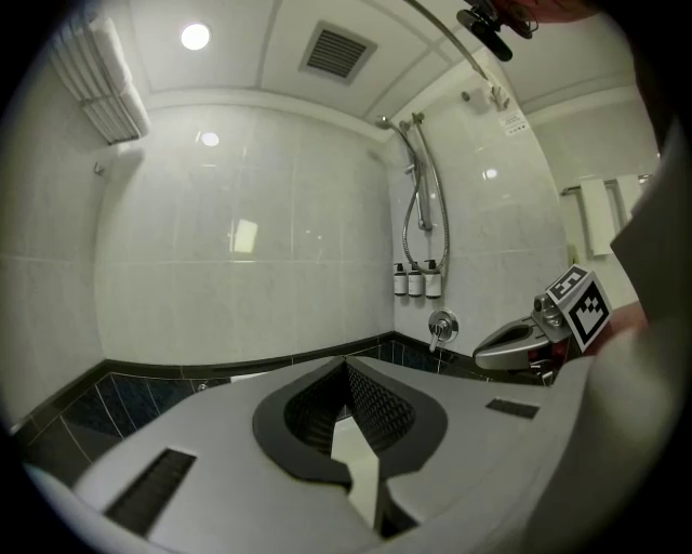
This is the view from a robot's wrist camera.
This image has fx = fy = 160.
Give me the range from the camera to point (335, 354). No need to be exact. 29 inches
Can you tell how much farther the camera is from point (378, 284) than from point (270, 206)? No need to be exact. 10 inches
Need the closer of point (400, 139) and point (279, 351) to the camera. point (279, 351)
